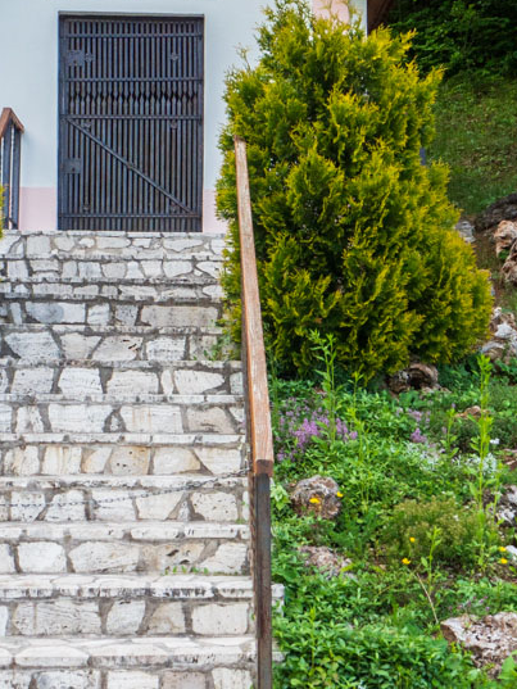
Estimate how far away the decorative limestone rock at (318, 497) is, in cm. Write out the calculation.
Endpoints: (290, 497), (340, 497)
Physical size ≈ 20.2 cm
Size in the image = 340 - 290 = 50 px
Focal length ≈ 1250 px
Depth = focal length * physical size / size in the image = 1250 * 20.2 / 50 = 505.0 cm
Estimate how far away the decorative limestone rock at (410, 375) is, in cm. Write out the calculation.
Endpoints: (387, 379), (439, 376)
Physical size ≈ 26.8 cm
Size in the image = sqrt((439 - 387)^2 + (379 - 376)^2) = 52 px
Depth = focal length * physical size / size in the image = 1250 * 26.8 / 52 = 644.2 cm
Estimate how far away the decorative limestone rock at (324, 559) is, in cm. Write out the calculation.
Endpoints: (299, 546), (342, 571)
Physical size ≈ 18.7 cm
Size in the image = sqrt((342 - 299)^2 + (571 - 546)^2) = 50 px
Depth = focal length * physical size / size in the image = 1250 * 18.7 / 50 = 467.5 cm
